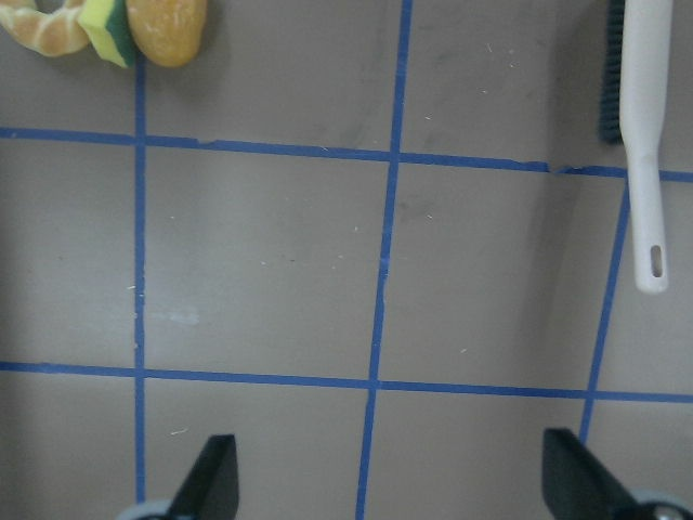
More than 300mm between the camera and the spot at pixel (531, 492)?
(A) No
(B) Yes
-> (B)
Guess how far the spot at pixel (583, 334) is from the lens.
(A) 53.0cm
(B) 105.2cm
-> (A)
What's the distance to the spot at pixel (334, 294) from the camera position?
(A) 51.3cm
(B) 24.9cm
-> (A)
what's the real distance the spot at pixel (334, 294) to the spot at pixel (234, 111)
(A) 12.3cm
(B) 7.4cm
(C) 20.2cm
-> (C)
